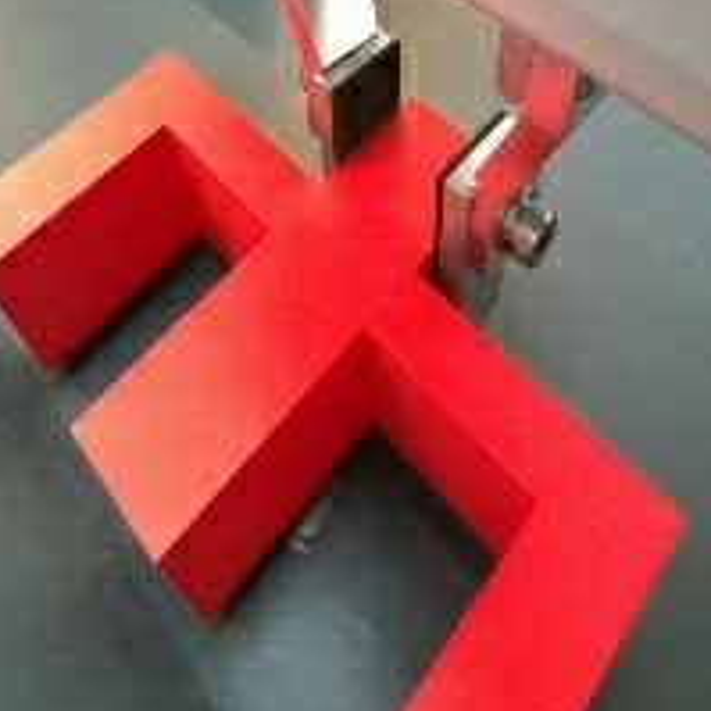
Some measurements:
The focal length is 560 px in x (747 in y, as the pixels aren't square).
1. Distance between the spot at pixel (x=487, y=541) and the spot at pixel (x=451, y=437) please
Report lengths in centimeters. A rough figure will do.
Approximately 3 cm
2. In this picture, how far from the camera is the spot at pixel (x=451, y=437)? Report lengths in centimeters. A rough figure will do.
Approximately 12 cm
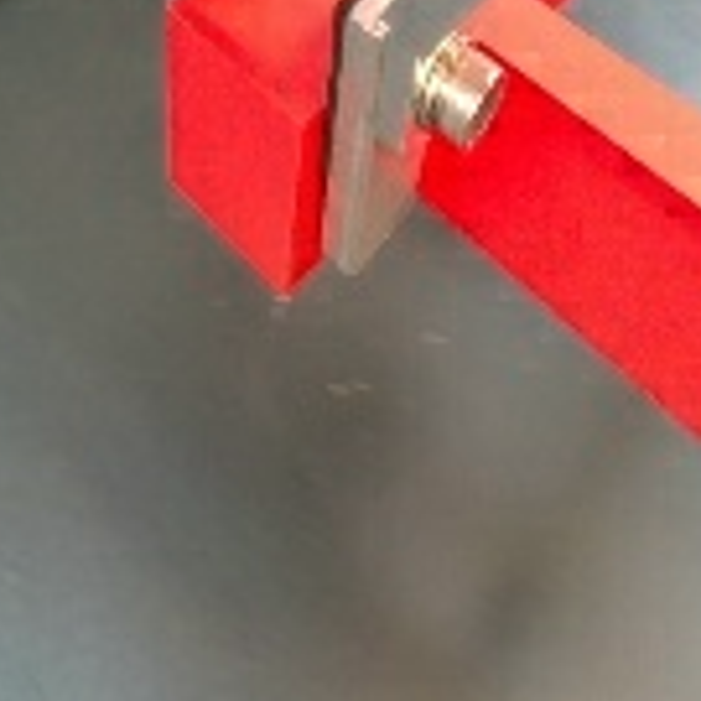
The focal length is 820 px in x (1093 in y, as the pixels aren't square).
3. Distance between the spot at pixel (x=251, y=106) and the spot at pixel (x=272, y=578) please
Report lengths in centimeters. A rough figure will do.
Approximately 9 cm
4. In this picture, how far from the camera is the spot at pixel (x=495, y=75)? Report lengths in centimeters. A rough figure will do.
Approximately 12 cm
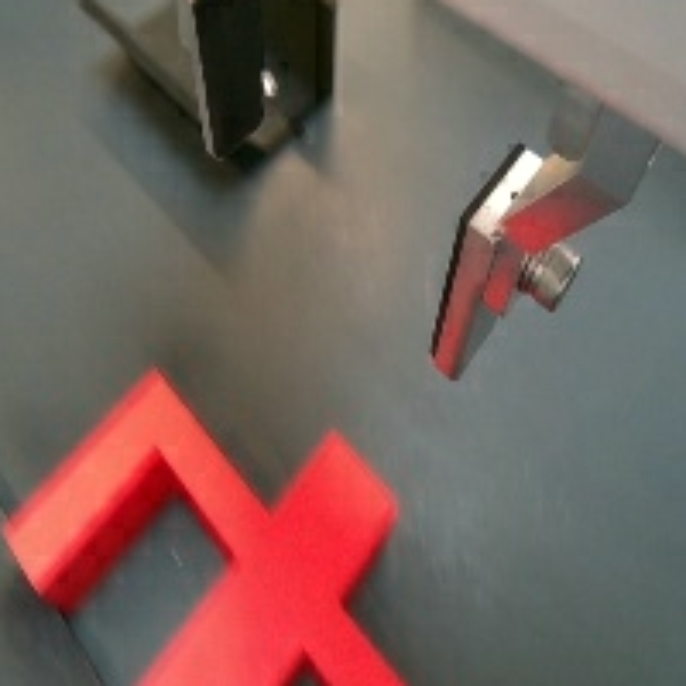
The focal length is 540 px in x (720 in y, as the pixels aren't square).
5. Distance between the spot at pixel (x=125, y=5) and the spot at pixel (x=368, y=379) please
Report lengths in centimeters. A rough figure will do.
Approximately 26 cm
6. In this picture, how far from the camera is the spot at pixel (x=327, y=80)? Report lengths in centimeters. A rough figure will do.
Approximately 31 cm
